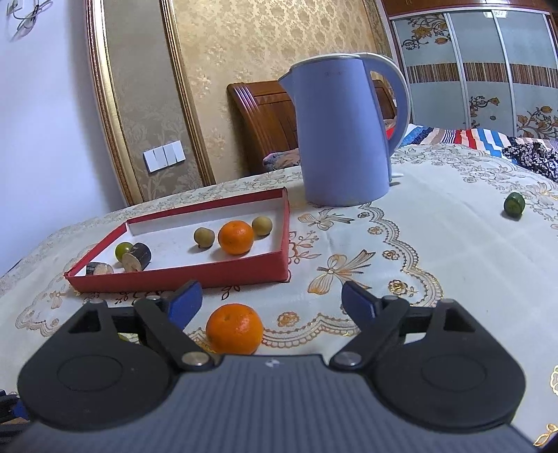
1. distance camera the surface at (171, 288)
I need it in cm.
I'd say 27.7 cm.
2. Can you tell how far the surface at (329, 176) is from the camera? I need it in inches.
Somewhere near 15.3 in.
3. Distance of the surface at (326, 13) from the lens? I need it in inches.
64.2 in, roughly.
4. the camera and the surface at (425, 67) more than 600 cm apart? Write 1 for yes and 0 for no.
0
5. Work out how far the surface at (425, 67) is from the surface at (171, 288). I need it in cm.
Somewhere around 377.7 cm.
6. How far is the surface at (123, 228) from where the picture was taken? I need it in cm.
The surface at (123, 228) sits about 45.0 cm away.
